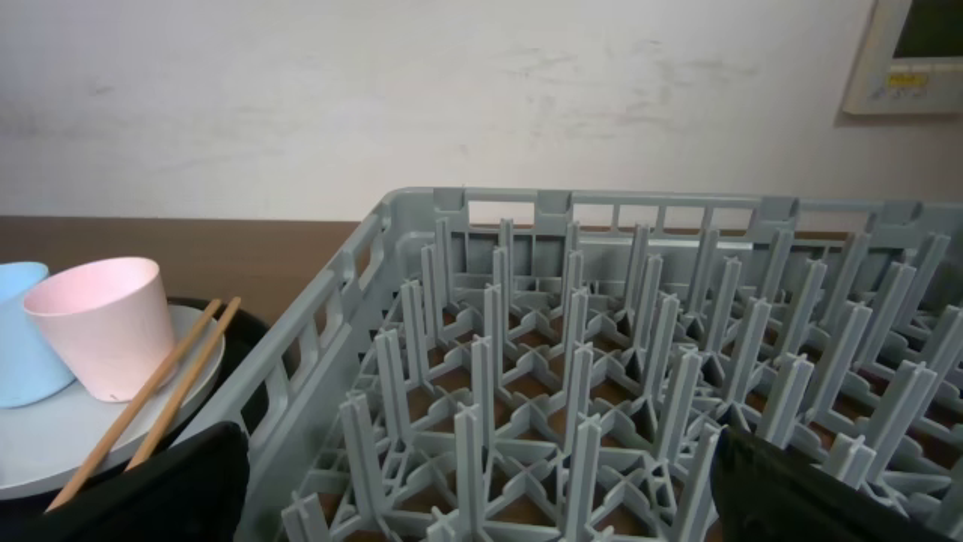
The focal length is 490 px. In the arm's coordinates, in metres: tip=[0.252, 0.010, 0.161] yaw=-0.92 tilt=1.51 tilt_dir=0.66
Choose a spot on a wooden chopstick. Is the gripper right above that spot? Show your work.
Wooden chopstick: at (172, 360)
Spot straight below the gripper: below the picture
Error right in the picture ~ -0.223 m
Error up in the picture ~ 0.205 m
Picture right, in the arm's axes = (cos(yaw), sin(yaw)) = (cos(-0.92), sin(-0.92)) = (0.606, -0.796)
Picture up, in the arm's axes = (-sin(yaw), cos(yaw)) = (0.796, 0.606)
Move = error right * picture right + error up * picture up = -0.223 * (0.606, -0.796) + 0.205 * (0.796, 0.606) = (0.028, 0.302) m
New position = tip + move = (0.252, 0.010) + (0.028, 0.302) = (0.280, 0.312) m
Distance to move = sqrt(0.028**2 + 0.302**2) = 0.303 m
Lined up (within 0.02 m)? 0.303 >= 0.02, so no
